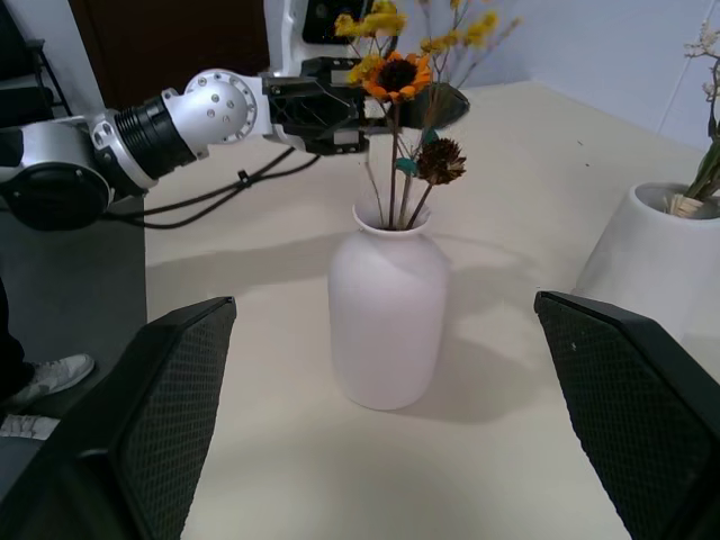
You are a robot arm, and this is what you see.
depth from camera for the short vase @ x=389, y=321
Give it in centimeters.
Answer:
Roughly 25.6 cm from the viewpoint.
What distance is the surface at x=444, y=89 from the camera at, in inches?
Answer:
I'd say 9.1 in.
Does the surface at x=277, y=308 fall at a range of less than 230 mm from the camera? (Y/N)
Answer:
N.
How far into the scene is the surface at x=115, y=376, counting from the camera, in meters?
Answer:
0.065 m or so.
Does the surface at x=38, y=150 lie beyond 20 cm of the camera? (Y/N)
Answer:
Y.
